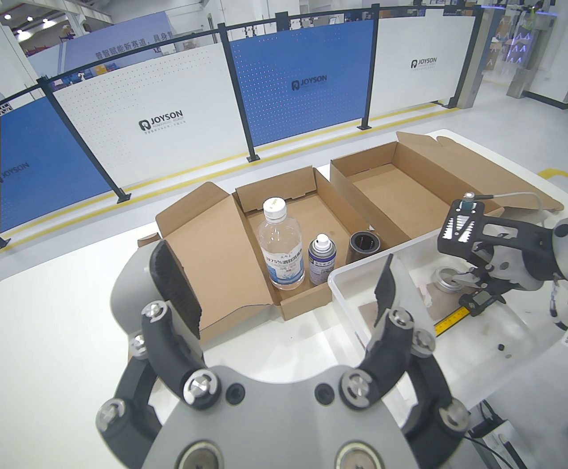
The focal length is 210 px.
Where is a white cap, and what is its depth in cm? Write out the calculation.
Location: (275, 207)
Opposite edges: (273, 198), (276, 221)
Size in pixels = √((276 - 273)² + (221 - 198)²) = 23 px
Real size ≈ 3.1 cm
Depth = focal length · real size / size in pixels = 210 · 3.1 / 23 = 28.3 cm
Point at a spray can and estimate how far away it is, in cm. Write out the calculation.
Location: (322, 251)
Opposite edges: (309, 259), (335, 259)
Size in pixels = 335 - 309 = 26 px
Real size ≈ 4.1 cm
Depth = focal length · real size / size in pixels = 210 · 4.1 / 26 = 33.1 cm
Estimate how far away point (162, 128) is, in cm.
197.0
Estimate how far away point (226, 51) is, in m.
1.73
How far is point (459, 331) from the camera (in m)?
0.32
